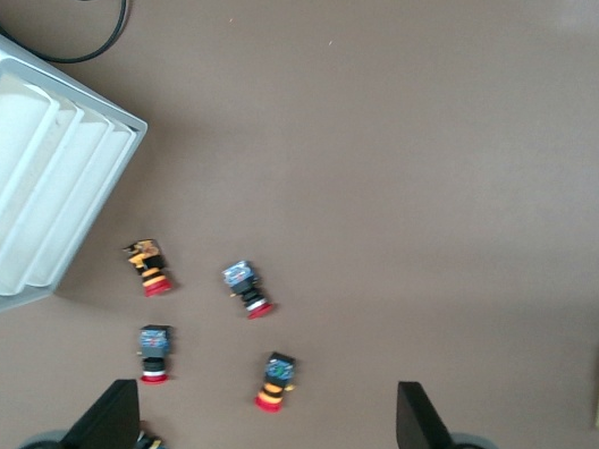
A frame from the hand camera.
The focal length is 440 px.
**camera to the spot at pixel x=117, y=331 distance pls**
I'd say 630 mm.

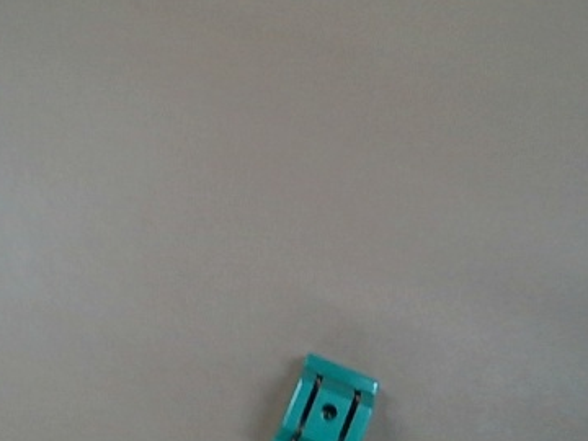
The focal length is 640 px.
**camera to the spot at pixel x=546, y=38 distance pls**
I'd say 465 mm.

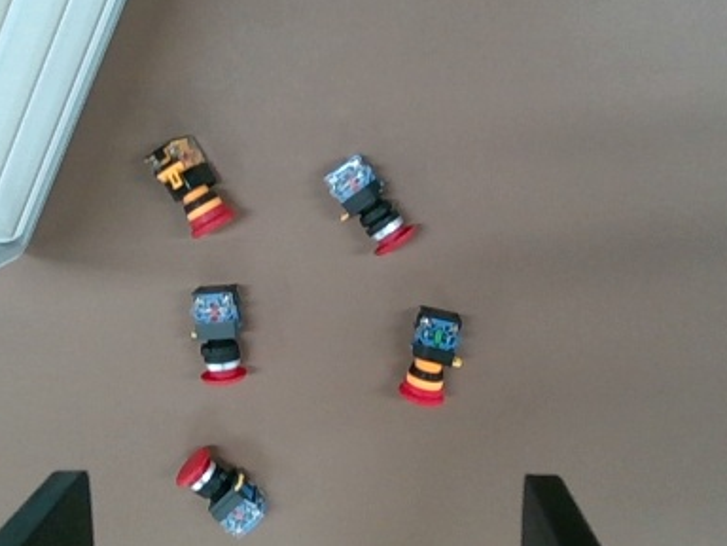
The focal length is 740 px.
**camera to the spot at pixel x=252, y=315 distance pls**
I'd say 620 mm.

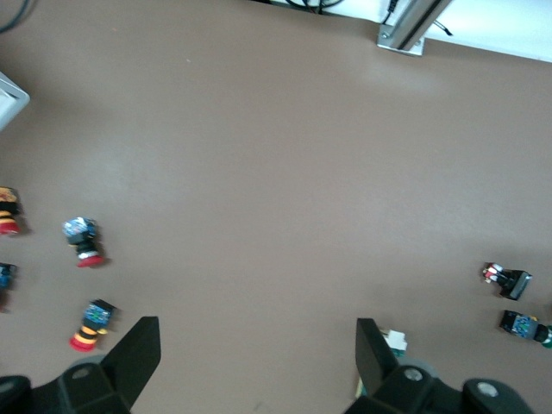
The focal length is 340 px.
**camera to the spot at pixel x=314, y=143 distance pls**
I'd say 583 mm.

